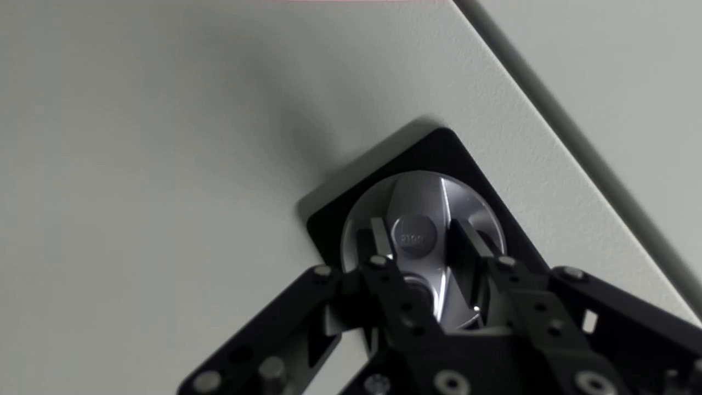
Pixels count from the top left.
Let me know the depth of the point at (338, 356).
0.197 meters
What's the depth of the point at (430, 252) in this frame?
0.172 meters
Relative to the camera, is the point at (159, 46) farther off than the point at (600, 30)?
yes
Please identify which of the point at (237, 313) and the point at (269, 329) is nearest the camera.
the point at (269, 329)
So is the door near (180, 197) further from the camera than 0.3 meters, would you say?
no
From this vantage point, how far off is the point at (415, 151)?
0.182 meters
